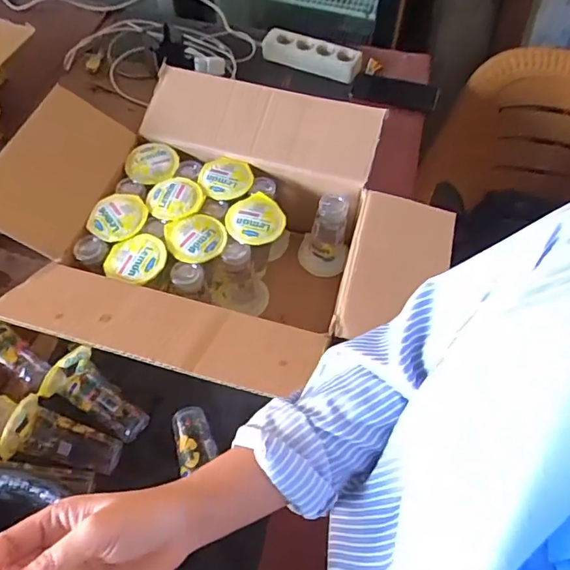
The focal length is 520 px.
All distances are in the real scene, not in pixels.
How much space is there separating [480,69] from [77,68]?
2.798ft

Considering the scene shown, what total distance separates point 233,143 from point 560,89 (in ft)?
2.67

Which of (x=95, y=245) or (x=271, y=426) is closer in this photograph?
(x=271, y=426)

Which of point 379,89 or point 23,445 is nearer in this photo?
point 23,445

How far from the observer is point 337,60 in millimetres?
1059

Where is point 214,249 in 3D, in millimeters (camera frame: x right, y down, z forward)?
(-87, -44, 638)

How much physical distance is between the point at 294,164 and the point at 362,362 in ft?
1.32

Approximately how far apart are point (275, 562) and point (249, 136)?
627 millimetres

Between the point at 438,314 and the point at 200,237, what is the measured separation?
1.160 ft

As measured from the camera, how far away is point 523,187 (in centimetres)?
125.3

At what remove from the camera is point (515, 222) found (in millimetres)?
1211

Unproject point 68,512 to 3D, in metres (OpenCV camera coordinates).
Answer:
(-0.130, 0.137, 0.310)

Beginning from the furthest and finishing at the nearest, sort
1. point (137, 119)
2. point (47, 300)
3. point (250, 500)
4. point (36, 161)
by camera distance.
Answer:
point (137, 119) > point (36, 161) > point (47, 300) > point (250, 500)

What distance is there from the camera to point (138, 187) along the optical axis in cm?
69.6

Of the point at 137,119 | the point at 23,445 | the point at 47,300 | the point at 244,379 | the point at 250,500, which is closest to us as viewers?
the point at 250,500

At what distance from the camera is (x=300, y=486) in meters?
0.35

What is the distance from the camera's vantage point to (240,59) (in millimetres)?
1088

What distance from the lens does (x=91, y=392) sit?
629 mm

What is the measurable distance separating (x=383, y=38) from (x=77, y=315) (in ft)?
4.98

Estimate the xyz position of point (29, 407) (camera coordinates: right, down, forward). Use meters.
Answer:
(-0.294, 0.141, 0.594)

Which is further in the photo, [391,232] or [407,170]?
[407,170]

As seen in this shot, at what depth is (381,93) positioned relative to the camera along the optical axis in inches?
41.52

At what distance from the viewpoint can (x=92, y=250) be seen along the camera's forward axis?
2.080 ft
